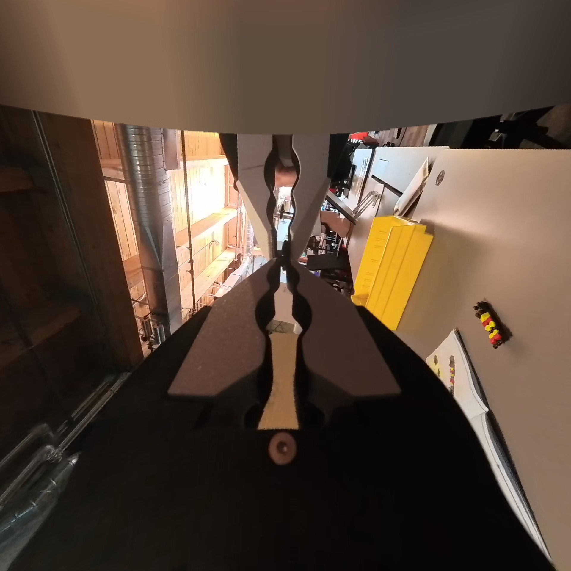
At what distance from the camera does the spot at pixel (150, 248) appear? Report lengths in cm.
262
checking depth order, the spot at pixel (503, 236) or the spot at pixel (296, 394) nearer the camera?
spot at pixel (503, 236)
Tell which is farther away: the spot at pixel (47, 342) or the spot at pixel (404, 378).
spot at pixel (47, 342)
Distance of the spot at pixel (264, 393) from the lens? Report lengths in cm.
8
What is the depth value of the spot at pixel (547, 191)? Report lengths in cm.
30
